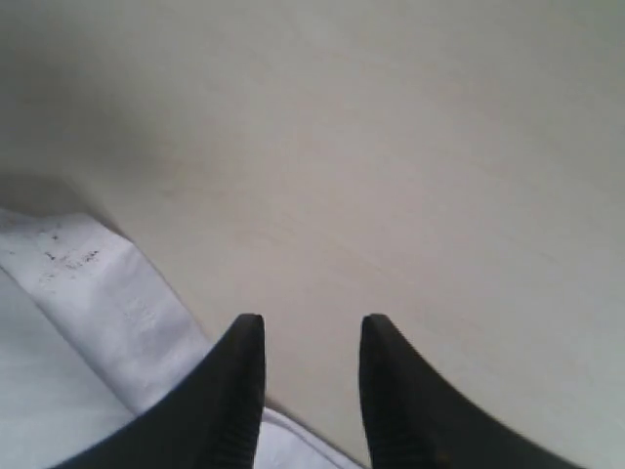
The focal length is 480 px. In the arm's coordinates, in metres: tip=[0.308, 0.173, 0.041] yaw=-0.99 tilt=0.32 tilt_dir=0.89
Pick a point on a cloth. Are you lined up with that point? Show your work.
Cloth: at (96, 288)
Where the gripper would land: (328, 300)
Offset right in the image: about -0.087 m
Offset up in the image: about 0.002 m
Image right, in the arm's axes = (cos(yaw), sin(yaw)) = (cos(-0.99), sin(-0.99)) = (0.549, -0.836)
Image up, in the arm's axes = (-sin(yaw), cos(yaw)) = (0.836, 0.549)
Move = offset right * image right + offset up * image up = -0.087 * (0.549, -0.836) + 0.002 * (0.836, 0.549) = (-0.046, 0.074) m
Goal = tip + move = (0.308, 0.173) + (-0.046, 0.074) = (0.262, 0.247) m
Length of the move = sqrt((-0.046)^2 + 0.074^2) = 0.087 m
Lined up (within 0.02 m)? 0.087 >= 0.02, so no
